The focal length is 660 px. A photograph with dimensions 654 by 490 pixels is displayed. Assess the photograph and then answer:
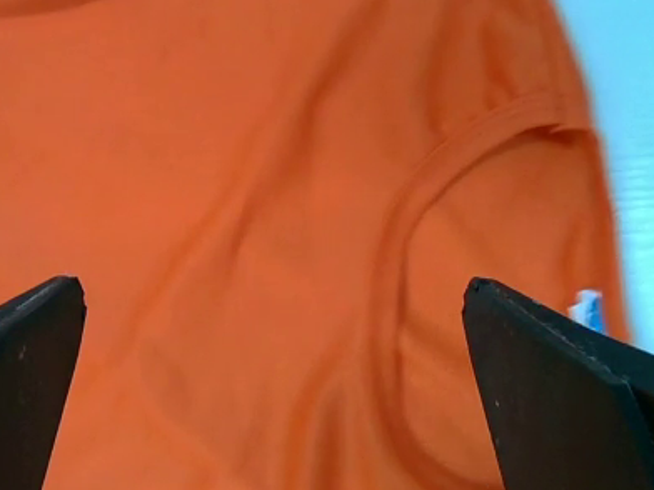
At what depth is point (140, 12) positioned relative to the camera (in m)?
0.302

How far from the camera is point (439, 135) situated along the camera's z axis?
285 mm

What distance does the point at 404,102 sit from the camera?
0.941 ft

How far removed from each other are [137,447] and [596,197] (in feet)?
0.748

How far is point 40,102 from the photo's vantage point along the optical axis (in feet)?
1.010

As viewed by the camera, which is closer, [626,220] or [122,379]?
[626,220]

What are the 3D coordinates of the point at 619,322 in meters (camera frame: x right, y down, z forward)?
(0.116, 0.030, 0.275)

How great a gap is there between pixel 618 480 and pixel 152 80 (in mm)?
268

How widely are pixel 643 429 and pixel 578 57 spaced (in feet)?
0.763

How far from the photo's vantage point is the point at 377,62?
0.946ft

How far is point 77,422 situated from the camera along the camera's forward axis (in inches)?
12.00

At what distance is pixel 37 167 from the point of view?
30.9cm

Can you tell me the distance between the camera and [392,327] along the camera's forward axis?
0.942 ft

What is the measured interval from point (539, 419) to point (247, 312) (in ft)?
0.647

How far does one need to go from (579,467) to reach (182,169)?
0.236 metres

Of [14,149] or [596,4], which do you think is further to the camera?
[14,149]

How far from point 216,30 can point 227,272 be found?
11.2cm

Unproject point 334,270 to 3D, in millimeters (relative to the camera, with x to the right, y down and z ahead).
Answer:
(3, 11, 290)

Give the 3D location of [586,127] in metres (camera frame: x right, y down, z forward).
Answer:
(0.102, -0.047, 0.265)

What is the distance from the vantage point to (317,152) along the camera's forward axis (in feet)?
0.957
